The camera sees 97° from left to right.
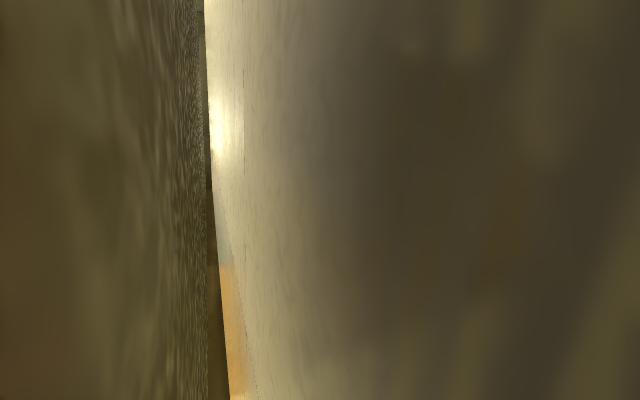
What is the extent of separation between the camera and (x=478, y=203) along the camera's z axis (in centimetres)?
6.2

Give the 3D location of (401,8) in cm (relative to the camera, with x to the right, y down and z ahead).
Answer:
(2.4, -5.5, 8.3)

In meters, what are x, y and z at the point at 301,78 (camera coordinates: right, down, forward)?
(-0.011, -0.073, 0.171)

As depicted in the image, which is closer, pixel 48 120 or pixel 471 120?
pixel 471 120

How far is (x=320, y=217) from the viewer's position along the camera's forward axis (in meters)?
0.152

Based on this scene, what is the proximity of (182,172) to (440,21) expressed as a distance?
26.87 inches

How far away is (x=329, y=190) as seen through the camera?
139 millimetres

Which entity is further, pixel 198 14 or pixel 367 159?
pixel 198 14

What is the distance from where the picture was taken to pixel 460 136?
0.066m

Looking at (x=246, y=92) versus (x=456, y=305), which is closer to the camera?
(x=456, y=305)

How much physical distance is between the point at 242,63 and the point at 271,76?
8.48 inches

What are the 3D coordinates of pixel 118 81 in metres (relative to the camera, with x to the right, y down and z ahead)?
(-0.141, -0.083, 0.200)

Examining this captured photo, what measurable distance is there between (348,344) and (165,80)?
476 mm

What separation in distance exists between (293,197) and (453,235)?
14.0cm

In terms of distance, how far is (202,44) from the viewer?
4855 millimetres

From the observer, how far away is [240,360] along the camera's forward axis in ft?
2.386

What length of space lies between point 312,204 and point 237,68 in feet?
1.384

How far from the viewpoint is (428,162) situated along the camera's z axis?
2.98 inches

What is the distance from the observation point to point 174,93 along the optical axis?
56.7 centimetres

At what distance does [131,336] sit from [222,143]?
3.164 feet

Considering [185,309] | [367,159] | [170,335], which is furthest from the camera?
[185,309]

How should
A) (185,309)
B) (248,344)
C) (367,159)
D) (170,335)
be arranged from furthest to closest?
(185,309), (248,344), (170,335), (367,159)

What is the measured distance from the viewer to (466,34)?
0.207 feet
